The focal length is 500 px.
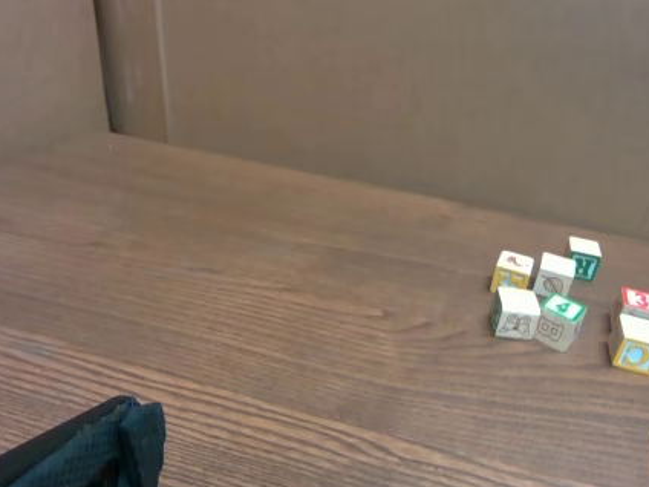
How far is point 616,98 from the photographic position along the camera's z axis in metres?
0.508

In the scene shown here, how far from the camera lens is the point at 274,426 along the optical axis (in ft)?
0.996

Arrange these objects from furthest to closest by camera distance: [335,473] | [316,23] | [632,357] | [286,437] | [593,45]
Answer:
1. [316,23]
2. [593,45]
3. [632,357]
4. [286,437]
5. [335,473]

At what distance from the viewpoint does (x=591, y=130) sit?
53.2cm

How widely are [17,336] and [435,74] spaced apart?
0.481 metres

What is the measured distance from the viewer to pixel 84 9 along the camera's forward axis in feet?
2.405

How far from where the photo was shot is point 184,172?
63.8cm

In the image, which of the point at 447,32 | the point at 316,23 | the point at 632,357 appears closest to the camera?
the point at 632,357

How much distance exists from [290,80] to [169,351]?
42.6 cm

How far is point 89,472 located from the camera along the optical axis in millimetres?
81

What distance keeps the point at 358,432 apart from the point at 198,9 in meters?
0.596

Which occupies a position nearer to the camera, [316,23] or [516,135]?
[516,135]

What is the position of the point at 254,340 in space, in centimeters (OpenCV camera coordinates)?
(-4.9, 7.1, 37.0)

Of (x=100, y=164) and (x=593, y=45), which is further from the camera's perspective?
(x=100, y=164)

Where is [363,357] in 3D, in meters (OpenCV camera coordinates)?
(0.029, 0.083, 0.359)

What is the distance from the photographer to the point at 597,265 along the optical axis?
452 millimetres

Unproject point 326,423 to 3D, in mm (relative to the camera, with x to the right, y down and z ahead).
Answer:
(2, 110, 305)

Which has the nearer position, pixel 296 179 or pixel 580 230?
pixel 580 230

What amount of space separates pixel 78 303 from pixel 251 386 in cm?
16.1

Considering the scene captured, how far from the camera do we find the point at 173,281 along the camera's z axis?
1.421ft

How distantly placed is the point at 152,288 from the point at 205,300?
0.046m

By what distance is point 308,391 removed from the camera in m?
0.329

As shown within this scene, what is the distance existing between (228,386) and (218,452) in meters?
0.050
